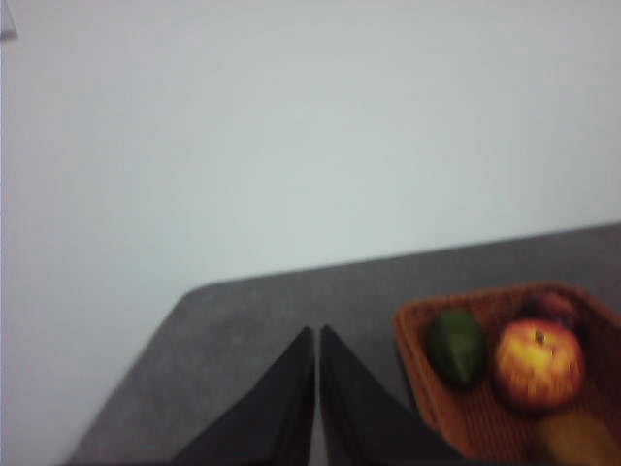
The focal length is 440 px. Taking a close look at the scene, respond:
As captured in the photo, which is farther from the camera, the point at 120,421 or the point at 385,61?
the point at 385,61

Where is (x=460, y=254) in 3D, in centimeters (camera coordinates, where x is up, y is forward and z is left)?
(-3.6, 73.9, -23.8)

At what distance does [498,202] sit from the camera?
0.747 m

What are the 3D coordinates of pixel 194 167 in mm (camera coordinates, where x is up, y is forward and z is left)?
(106, 706, 197)

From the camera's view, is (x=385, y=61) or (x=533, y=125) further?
(x=533, y=125)

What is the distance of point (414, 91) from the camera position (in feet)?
2.216

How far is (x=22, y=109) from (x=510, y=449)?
0.762 metres

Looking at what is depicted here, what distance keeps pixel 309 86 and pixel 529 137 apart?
0.361 metres

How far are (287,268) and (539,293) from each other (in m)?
0.422

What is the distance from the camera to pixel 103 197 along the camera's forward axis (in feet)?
2.363

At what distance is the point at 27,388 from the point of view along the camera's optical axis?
844 mm

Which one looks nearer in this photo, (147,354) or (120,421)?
(120,421)

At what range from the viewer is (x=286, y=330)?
590mm

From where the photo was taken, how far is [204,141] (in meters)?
0.691

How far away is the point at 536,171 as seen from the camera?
0.730 meters

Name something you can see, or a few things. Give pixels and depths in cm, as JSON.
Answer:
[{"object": "apple", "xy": [537, 365], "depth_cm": 34.2}, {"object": "green fruit", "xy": [457, 347], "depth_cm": 40.0}, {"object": "golden oval fruit", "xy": [573, 439], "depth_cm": 28.2}]

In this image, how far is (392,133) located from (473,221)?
0.697 feet

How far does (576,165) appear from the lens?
730 mm
